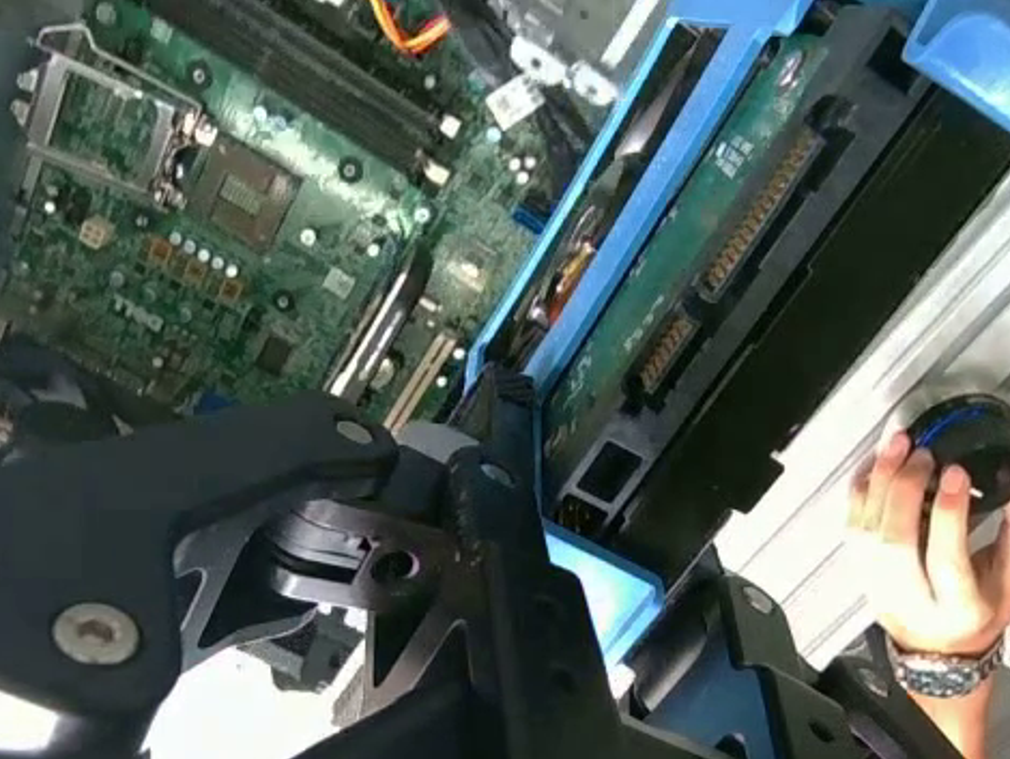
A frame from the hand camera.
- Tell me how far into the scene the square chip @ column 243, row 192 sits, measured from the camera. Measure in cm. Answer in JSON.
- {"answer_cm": 39.9}
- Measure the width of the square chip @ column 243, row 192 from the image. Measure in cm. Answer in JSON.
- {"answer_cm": 4.1}
